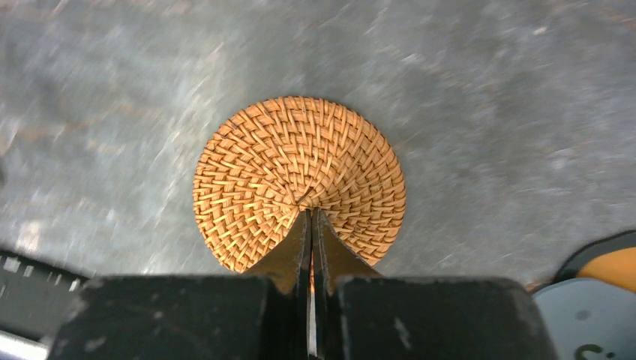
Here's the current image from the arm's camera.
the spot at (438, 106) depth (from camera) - 147 millimeters
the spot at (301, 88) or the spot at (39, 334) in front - the spot at (301, 88)
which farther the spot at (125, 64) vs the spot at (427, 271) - the spot at (427, 271)
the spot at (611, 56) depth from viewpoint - 141 millimeters
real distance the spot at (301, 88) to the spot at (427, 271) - 112 millimeters
